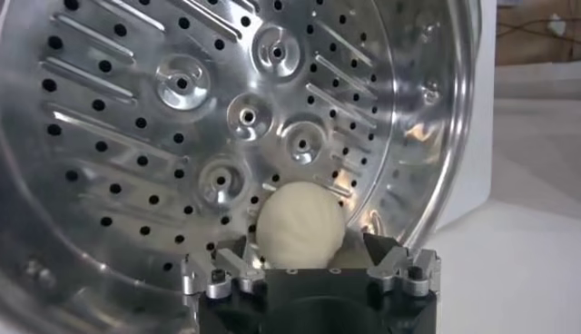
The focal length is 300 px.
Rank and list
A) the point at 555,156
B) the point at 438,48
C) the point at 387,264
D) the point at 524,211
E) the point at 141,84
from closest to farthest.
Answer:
1. the point at 387,264
2. the point at 141,84
3. the point at 438,48
4. the point at 524,211
5. the point at 555,156

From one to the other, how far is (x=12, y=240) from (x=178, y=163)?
9.5cm

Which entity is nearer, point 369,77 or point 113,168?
point 113,168

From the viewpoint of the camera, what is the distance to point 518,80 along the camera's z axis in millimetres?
1153

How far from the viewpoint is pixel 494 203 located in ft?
2.140

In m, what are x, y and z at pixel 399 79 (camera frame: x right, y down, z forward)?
(0.096, -0.083, 0.267)

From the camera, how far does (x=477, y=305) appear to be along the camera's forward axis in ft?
1.443

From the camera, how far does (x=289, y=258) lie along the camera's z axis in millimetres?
238

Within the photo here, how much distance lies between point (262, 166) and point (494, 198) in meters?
0.649

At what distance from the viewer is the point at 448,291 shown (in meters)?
0.468

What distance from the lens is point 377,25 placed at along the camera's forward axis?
0.833 ft

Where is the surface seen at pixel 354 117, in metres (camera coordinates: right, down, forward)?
(0.054, -0.049, 0.264)

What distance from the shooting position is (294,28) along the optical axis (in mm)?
223

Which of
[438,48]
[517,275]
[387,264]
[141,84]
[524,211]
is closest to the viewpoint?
[387,264]

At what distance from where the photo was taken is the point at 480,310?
0.432m

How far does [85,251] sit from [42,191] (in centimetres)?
4.5

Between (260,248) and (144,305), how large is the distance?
0.094 m

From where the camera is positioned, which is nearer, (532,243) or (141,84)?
(141,84)

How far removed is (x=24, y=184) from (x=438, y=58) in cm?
28.4

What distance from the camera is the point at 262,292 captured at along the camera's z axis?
5.80 inches

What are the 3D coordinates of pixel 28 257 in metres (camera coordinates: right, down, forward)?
(-0.140, 0.045, 0.157)

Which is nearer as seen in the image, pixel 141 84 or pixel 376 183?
pixel 141 84

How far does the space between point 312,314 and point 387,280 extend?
4.4cm
